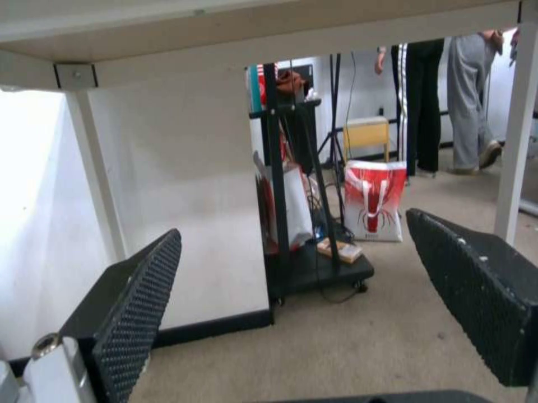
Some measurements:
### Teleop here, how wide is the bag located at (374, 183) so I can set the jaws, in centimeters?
Just about 25.8 centimeters.

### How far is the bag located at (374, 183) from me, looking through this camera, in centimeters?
Roughly 136.4 centimeters from the viewpoint.

